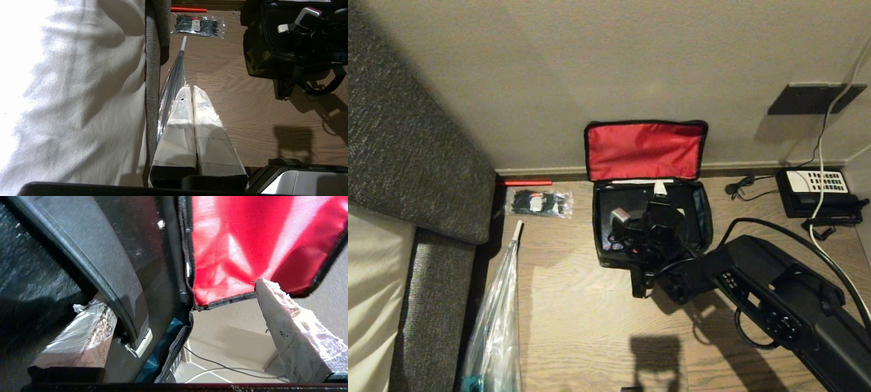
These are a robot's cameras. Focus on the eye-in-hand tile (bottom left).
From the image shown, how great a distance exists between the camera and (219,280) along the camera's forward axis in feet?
0.797

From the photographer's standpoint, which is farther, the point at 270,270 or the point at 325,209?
the point at 270,270

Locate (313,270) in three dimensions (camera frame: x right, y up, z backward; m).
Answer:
(0.181, 0.032, -0.225)

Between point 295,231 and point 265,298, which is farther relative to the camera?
point 295,231

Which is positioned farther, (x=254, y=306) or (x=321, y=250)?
(x=254, y=306)

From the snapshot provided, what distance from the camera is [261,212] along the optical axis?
174mm

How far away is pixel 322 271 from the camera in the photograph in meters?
0.223

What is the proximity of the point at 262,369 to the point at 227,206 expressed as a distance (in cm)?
46.9

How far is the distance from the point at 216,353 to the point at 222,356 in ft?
0.067

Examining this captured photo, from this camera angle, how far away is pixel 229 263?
224 millimetres

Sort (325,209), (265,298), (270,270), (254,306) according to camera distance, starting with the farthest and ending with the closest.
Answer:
(254,306), (270,270), (325,209), (265,298)

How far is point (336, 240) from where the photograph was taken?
0.629 feet

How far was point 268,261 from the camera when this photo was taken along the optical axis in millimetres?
221

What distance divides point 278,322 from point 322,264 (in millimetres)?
192

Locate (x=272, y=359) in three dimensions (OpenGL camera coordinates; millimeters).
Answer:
(242, -158, -427)

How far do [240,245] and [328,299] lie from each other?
6.62 inches

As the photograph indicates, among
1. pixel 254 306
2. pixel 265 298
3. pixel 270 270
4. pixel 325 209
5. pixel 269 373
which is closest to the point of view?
pixel 265 298

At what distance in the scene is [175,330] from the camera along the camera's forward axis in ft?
0.883

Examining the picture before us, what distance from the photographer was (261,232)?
0.191m

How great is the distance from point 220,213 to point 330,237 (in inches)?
5.04

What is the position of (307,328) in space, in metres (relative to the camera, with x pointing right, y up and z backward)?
(0.057, -0.014, -0.074)

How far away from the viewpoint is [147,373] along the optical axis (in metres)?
0.233
